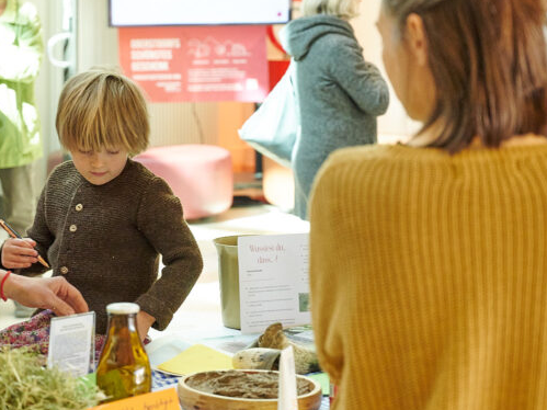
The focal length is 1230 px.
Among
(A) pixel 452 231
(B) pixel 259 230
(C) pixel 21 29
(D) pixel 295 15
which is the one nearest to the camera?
(A) pixel 452 231

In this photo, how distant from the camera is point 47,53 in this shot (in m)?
6.39

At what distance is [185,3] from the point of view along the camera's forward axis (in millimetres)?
7999

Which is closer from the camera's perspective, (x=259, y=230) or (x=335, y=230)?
(x=335, y=230)

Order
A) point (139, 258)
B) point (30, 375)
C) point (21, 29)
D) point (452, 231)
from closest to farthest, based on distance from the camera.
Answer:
point (452, 231) → point (30, 375) → point (139, 258) → point (21, 29)

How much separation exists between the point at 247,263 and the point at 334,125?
9.39ft

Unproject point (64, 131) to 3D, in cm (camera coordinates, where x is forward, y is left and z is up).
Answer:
(243, 42, 15)

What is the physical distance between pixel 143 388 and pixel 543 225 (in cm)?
90

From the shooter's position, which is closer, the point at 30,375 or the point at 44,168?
the point at 30,375

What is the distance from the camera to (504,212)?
1.20 m

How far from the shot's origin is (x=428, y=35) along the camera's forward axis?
1.23m

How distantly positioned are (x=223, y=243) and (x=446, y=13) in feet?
5.02

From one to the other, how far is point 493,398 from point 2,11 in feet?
15.5

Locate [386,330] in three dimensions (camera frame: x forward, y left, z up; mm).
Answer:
(1249, -113, -126)

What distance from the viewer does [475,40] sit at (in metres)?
1.22

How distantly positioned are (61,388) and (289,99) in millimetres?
3952

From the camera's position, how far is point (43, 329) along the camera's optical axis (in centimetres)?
223

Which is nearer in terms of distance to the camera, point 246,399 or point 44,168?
point 246,399

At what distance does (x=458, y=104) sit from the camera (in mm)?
1232

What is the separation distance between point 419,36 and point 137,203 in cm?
136

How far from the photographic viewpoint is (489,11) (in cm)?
121

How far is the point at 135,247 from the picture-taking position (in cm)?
253

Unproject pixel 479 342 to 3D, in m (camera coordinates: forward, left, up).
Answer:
(1.22, -0.20, -0.13)
